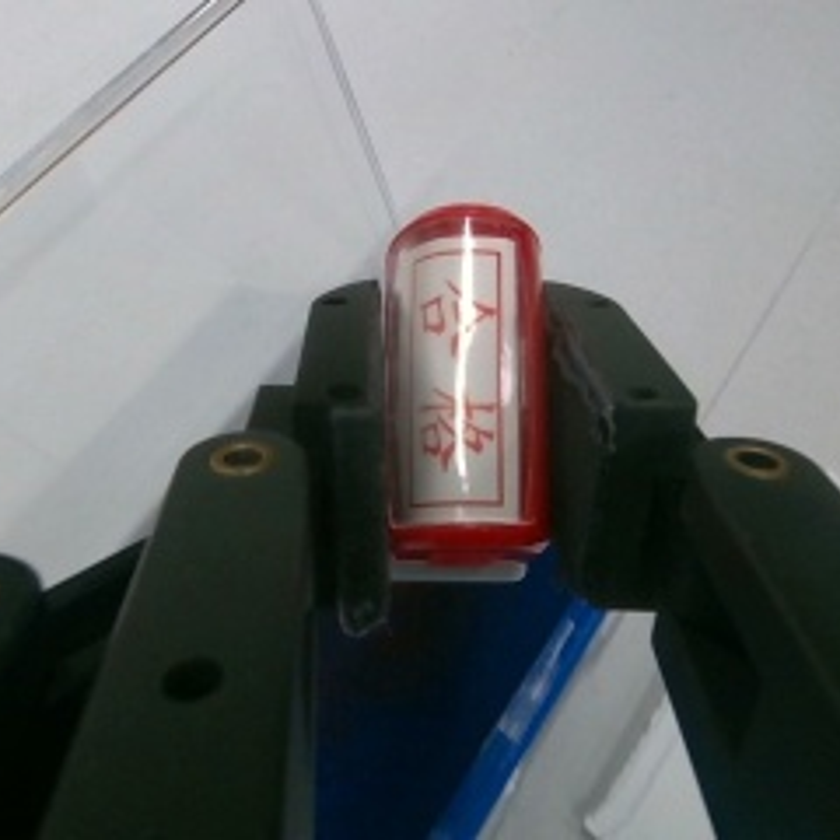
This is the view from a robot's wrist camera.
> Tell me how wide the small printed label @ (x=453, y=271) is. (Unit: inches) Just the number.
0.6
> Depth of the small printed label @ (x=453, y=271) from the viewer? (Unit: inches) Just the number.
3.9
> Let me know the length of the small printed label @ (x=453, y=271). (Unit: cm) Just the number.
3.6
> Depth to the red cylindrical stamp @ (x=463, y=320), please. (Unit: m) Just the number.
0.098
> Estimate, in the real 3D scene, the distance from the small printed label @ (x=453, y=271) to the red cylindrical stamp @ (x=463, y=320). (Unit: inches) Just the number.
0.3
